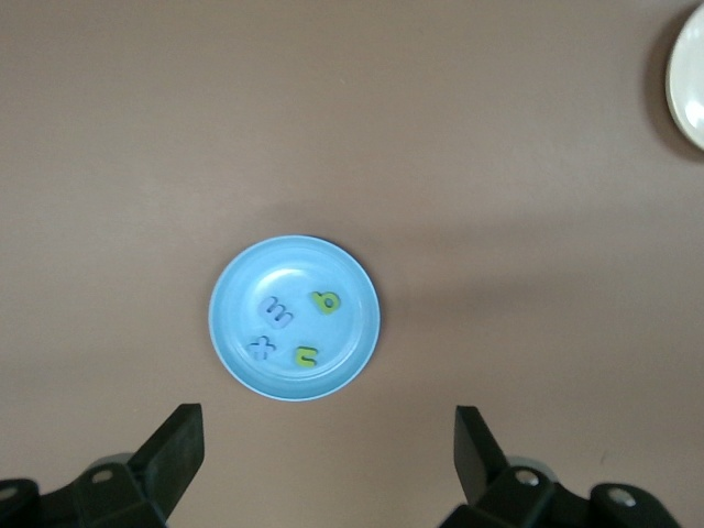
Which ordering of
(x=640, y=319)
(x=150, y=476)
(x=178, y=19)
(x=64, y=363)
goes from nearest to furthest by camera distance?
(x=150, y=476) → (x=178, y=19) → (x=64, y=363) → (x=640, y=319)

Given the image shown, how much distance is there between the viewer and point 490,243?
53.5cm

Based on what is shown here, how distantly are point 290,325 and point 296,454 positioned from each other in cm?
17.3

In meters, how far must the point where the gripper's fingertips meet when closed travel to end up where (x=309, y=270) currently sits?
0.362

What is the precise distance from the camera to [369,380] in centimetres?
54.4

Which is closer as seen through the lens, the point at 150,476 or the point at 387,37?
the point at 150,476

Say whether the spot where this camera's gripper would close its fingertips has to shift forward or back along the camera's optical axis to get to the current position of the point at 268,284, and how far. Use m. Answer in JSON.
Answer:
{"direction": "forward", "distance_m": 0.353}

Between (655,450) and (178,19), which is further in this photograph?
(655,450)

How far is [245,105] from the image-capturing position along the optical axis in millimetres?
497

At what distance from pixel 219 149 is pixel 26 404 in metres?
0.393

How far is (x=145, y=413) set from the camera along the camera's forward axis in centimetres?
53.0

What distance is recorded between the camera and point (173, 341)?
1.713ft

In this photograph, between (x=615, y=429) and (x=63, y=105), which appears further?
(x=615, y=429)

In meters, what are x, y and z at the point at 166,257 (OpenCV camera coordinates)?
(-0.227, -0.013, 0.510)

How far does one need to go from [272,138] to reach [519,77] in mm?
308

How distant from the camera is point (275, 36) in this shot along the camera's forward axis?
1.611ft

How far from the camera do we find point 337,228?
0.520m

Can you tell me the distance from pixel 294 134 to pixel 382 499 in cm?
48.2

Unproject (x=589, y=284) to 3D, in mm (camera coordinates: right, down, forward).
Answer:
(303, 20, 549)

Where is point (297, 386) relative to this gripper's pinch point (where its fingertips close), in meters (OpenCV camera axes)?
(-0.061, 0.083, 0.360)

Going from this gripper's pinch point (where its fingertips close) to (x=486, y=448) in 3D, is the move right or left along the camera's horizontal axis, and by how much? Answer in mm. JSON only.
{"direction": "right", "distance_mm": 47}

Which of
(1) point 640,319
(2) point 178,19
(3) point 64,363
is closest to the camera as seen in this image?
(2) point 178,19

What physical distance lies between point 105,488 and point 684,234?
67.2cm

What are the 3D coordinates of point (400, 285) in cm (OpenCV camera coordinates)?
(5.7, 2.1, 53.3)

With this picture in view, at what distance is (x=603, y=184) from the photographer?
1.759 ft

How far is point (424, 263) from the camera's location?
1.744ft

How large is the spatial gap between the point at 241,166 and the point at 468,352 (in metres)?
0.364
